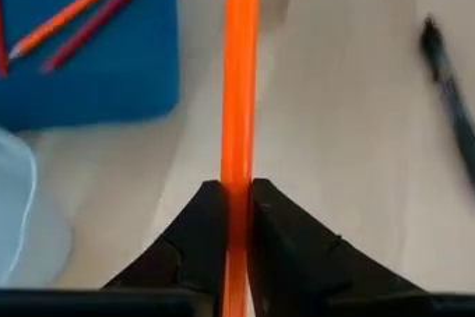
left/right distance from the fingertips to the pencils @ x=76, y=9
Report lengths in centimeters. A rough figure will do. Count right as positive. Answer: -10
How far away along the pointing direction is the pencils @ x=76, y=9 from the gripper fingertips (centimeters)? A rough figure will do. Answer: 27
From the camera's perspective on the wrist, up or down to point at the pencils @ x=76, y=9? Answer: up
